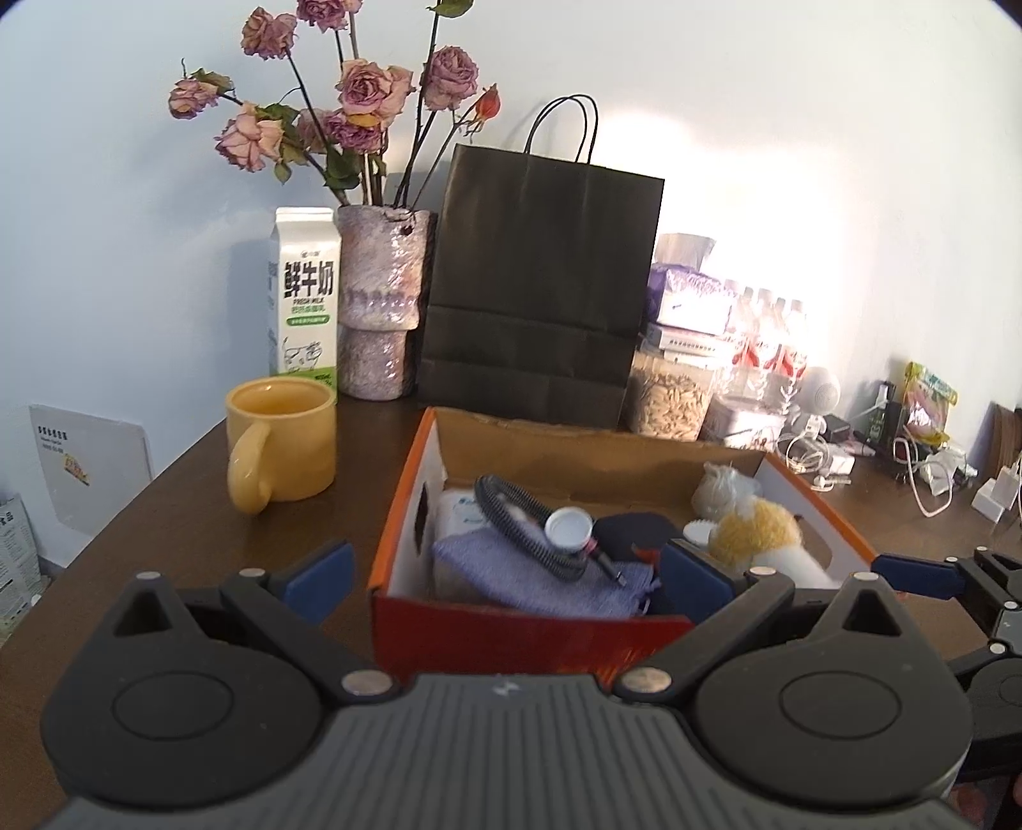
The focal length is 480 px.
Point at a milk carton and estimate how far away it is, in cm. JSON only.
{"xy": [304, 290], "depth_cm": 47.6}
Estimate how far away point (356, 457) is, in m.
0.448
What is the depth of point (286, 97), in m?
0.518
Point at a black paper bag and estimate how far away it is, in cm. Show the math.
Location: (537, 287)
Endpoints: (432, 272), (645, 306)
Apparent size = √((645 − 432)² + (306 − 272)²) = 216 px
True size ≈ 25.4 cm
Distance from the camera = focal length × true size ÷ apparent size = 480 × 25.4 ÷ 216 = 56.4 cm
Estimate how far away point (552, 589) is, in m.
0.248
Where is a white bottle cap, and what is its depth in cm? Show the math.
Location: (567, 527)
Endpoints: (543, 531), (591, 529)
Apparent size = √((591 − 543)² + (531 − 529)²) = 48 px
True size ≈ 3.1 cm
Distance from the camera = focal length × true size ÷ apparent size = 480 × 3.1 ÷ 48 = 31.0 cm
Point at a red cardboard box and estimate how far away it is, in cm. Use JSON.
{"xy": [499, 629], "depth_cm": 19.4}
